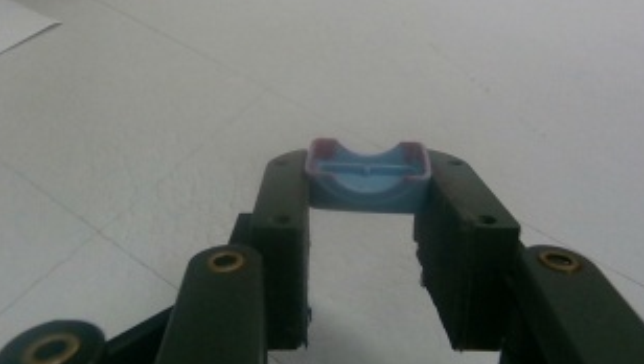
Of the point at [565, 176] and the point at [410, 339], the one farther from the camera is the point at [565, 176].
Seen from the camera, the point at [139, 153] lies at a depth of 6.6 inches.
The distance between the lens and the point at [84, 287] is 5.2 inches.
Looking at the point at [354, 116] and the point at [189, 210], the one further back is the point at [354, 116].
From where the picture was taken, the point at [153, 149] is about 6.7 inches away.
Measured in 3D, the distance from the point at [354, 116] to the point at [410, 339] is 3.8 inches.
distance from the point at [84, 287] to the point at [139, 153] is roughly 2.1 inches
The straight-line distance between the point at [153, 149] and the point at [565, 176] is 6.6 inches.
